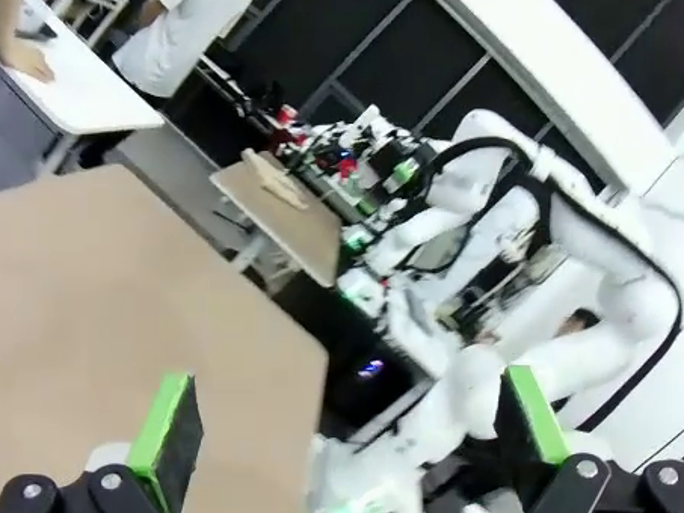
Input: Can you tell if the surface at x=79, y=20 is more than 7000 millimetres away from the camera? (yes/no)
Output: No
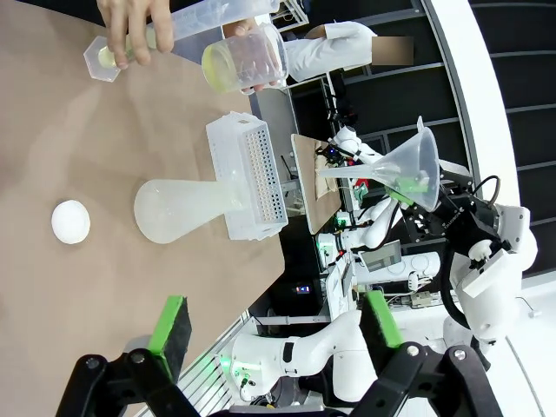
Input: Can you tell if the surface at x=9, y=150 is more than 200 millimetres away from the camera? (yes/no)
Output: Yes
